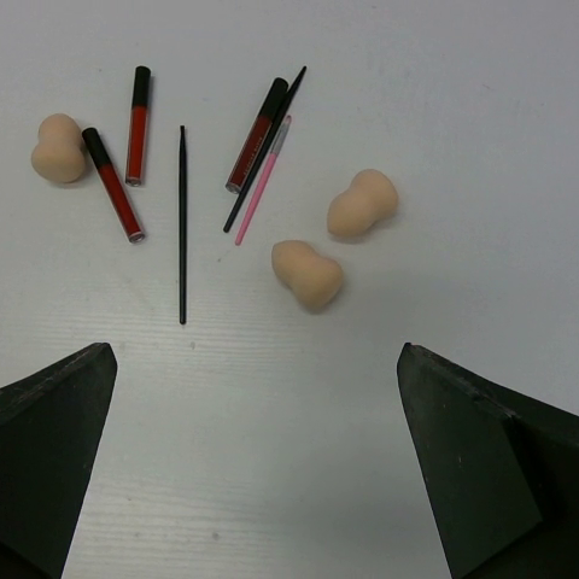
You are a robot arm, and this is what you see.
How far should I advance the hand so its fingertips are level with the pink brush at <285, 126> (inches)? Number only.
10.7
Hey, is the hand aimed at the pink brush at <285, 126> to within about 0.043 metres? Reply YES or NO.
NO
